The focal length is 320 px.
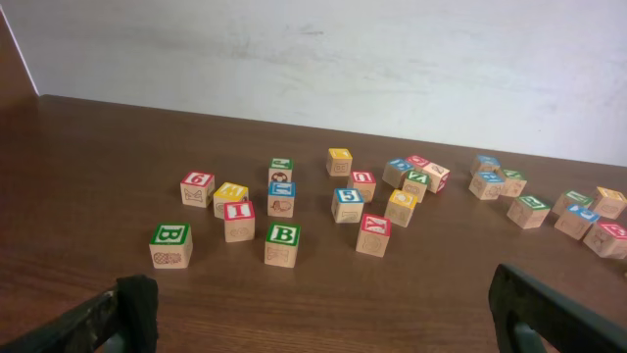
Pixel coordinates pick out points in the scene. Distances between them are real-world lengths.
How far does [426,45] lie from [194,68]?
0.409 m

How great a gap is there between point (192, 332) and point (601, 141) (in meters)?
0.759

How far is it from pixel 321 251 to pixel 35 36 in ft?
2.107

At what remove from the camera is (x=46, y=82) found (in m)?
0.605

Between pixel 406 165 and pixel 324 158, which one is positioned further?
pixel 324 158

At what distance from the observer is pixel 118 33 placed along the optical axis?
21.69 inches

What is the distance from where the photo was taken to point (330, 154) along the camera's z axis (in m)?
0.468

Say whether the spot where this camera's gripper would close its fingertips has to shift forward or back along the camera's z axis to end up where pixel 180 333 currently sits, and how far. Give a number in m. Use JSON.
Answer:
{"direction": "forward", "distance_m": 0.150}

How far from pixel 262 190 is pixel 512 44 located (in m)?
0.476

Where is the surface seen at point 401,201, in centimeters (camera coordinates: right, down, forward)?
(10.4, 2.9, 38.1)

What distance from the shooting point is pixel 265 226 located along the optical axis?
362mm

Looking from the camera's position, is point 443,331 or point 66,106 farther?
point 66,106

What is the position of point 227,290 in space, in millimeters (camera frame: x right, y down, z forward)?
(-77, 101, 284)

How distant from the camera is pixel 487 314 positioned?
0.084 metres

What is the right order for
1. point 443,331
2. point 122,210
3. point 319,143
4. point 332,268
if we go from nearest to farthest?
1. point 443,331
2. point 332,268
3. point 122,210
4. point 319,143

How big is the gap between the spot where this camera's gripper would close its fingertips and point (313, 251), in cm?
24.6

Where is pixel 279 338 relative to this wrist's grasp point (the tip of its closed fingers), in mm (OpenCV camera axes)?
(-26, 95, 157)

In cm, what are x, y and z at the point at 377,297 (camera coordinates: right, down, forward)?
(5.9, 11.2, 29.6)

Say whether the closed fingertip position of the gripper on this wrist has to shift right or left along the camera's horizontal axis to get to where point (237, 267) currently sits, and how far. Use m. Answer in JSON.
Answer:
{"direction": "left", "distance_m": 0.073}

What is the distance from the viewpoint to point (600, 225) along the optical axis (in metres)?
0.382

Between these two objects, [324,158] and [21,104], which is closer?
[324,158]

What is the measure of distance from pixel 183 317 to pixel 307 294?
0.105 meters

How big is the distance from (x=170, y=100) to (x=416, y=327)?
568mm

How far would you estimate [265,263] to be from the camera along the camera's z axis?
0.316 metres

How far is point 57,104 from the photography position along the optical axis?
0.584m

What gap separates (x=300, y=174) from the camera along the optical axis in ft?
1.534

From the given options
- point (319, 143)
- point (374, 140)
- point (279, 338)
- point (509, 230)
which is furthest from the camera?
point (374, 140)
